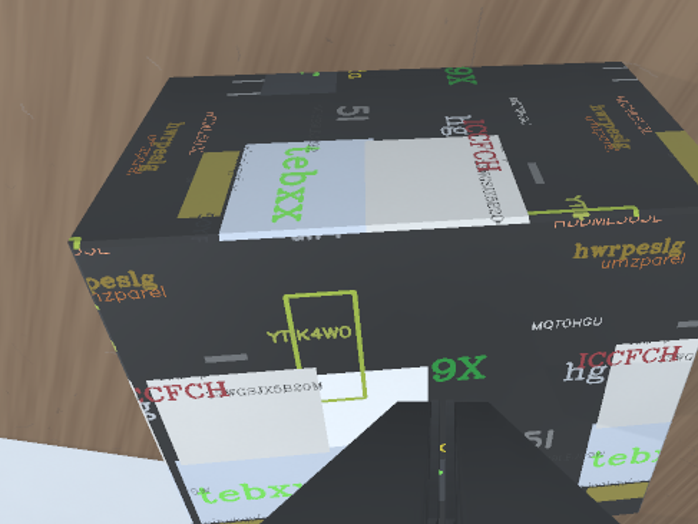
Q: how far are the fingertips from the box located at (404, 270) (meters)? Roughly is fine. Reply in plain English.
The separation between the fingertips and the box located at (404, 270) measures 0.03 m.

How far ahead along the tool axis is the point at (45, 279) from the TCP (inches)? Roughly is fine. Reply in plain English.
In the gripper's forward direction, the gap from the tips to the point at (45, 279) measures 3 in.

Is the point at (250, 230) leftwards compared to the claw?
yes

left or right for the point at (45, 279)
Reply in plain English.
To reach the point at (45, 279), the hand has to go left.

